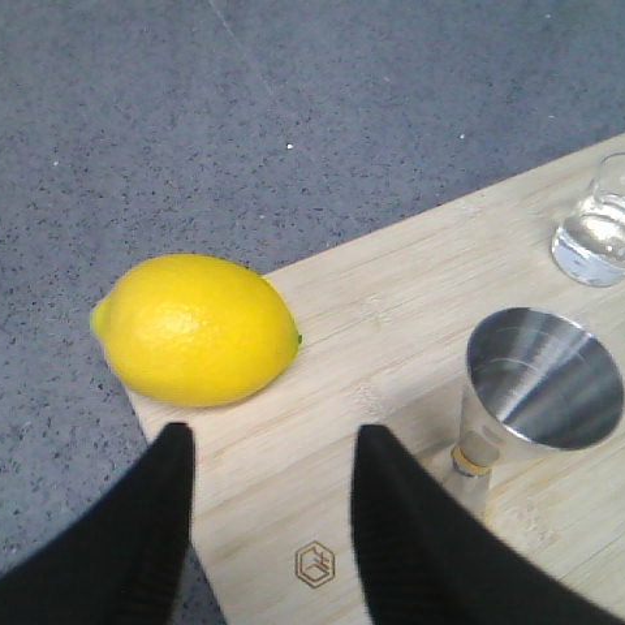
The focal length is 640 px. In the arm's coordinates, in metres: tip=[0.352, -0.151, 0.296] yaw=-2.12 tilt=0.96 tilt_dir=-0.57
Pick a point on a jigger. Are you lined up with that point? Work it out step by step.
Jigger: pixel (544, 387)
Spot straight below the gripper: (244, 612)
Error right in the image ≈ 0.092 m
Error up in the image ≈ 0.054 m
Image right, in the arm's axes = (cos(yaw), sin(yaw)) = (cos(-2.12), sin(-2.12)) = (-0.522, -0.853)
Image up, in the arm's axes = (-sin(yaw), cos(yaw)) = (0.853, -0.522)
Move = error right × image right + error up × image up = 0.092 × (-0.522, -0.853) + 0.054 × (0.853, -0.522) = (-0.002, -0.107) m
Target = tip + move = (0.352, -0.151) + (-0.002, -0.107) = (0.350, -0.258) m
Length of the move = √((-0.002)² + (-0.107)²) = 0.107 m
Lined up (within 0.02 m)? 0.107 ≥ 0.02, so no
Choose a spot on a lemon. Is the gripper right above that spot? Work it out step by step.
Lemon: pixel (194, 331)
Spot straight below the gripper: (244, 612)
Error right in the image ≈ -0.027 m
Error up in the image ≈ 0.092 m
Image right, in the arm's axes = (cos(yaw), sin(yaw)) = (cos(-2.12), sin(-2.12)) = (-0.522, -0.853)
Image up, in the arm's axes = (-sin(yaw), cos(yaw)) = (0.853, -0.522)
Move = error right × image right + error up × image up = -0.027 × (-0.522, -0.853) + 0.092 × (0.853, -0.522) = (0.093, -0.025) m
Target = tip + move = (0.352, -0.151) + (0.093, -0.025) = (0.445, -0.176) m
Length of the move = √(0.093² + (-0.025)²) = 0.096 m
Lined up (within 0.02 m)? 0.096 ≥ 0.02, so no
